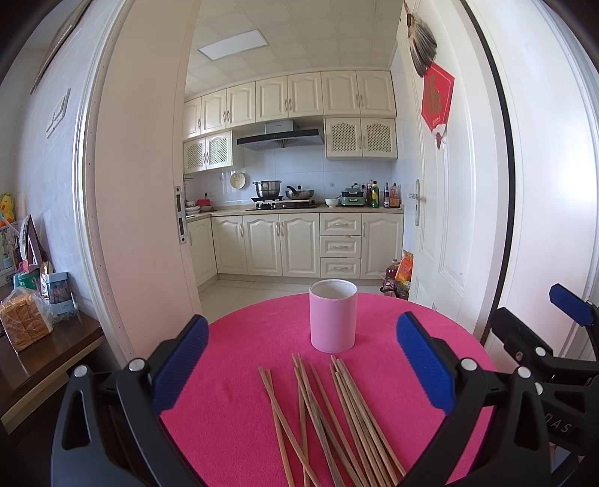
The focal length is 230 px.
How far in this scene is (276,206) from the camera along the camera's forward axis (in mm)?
2418

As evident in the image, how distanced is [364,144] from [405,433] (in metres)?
2.396

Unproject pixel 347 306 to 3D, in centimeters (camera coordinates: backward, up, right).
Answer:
(-34.6, -8.7, 6.9)

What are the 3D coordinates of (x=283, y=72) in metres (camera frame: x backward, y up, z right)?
(-1.956, 1.936, -0.201)

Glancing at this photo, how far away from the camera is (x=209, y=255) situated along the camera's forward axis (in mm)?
2400

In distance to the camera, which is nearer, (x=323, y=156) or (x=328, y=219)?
(x=328, y=219)

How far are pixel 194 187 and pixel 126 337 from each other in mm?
2983

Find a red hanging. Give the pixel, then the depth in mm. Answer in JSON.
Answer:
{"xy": [436, 98], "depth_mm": 633}

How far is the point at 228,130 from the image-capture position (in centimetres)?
235.1

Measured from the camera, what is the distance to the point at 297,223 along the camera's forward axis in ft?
7.332

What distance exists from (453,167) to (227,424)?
88.9 cm

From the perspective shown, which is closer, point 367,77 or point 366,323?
point 366,323

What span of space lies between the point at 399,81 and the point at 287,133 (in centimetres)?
124.9

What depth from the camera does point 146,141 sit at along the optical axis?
13.99 inches

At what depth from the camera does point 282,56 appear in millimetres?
1628

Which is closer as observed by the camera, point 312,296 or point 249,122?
point 312,296

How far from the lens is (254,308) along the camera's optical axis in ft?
1.744

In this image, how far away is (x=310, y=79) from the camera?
1944 millimetres

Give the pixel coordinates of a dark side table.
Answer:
[45, 359]
